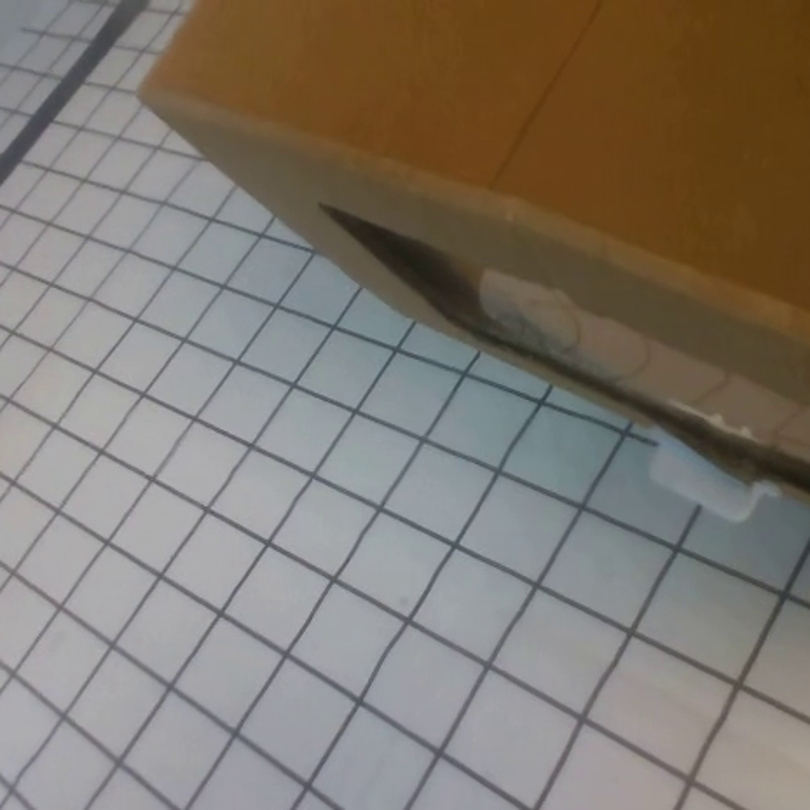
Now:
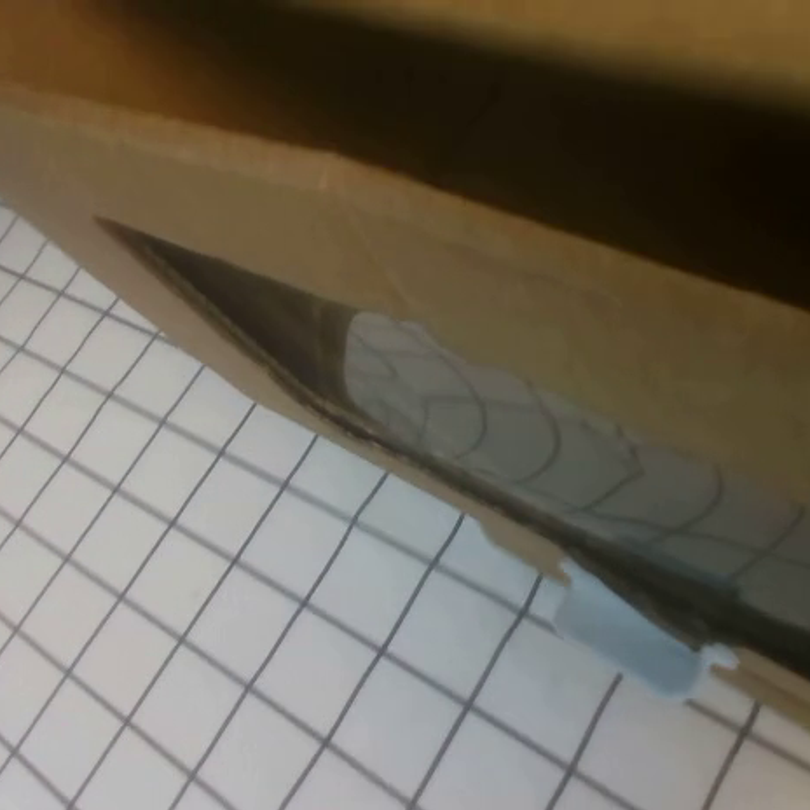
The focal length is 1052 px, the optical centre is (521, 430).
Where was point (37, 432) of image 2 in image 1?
[228, 217]
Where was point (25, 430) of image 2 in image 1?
[216, 217]
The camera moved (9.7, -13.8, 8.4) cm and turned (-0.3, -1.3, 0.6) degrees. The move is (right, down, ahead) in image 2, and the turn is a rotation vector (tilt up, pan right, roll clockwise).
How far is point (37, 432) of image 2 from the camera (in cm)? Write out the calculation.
In image 1: (228, 217)
Lens distortion: small
With the camera's turn undone = (228, 217) rotated by (0.3, 1.3, -0.6) degrees = (251, 216)
Disparity in y = 216 − 432 = -216 px
Pixels from centre = 216 − 430 = -214 px
Depth = (focal length × move down − pixels from centre × move ahead) ÷ disparity = (1052 × (-13.8) − (-214) × 8.4) ÷ (-216) = (-14517.6 − (-1797.6)) ÷ (-216) = -12720 ÷ (-216) = 58.9 cm
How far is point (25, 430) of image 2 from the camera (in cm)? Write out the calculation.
In image 1: (216, 217)
Lens distortion: small
With the camera's turn undone = (216, 217) rotated by (0.3, 1.3, -0.6) degrees = (239, 216)
Disparity in x = 239 − 25 = 214 px
Pixels from centre = 239 − 521 = -282 px
Depth = (focal length × move right − pixels from centre × move ahead) ÷ disparity = (1052 × 9.7 − (-282) × 8.4) ÷ 214 = (10204.4 − (-2368.8)) ÷ 214 = 12573.2 ÷ 214 = 58.8 cm
